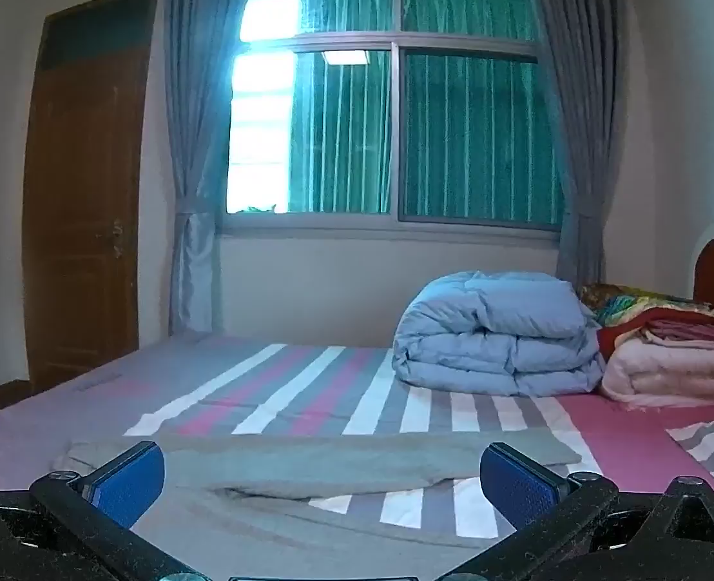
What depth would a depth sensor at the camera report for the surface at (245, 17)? 2.28 meters.
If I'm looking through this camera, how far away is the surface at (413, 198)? 2.26 meters.
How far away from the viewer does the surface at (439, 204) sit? 2.24 meters.
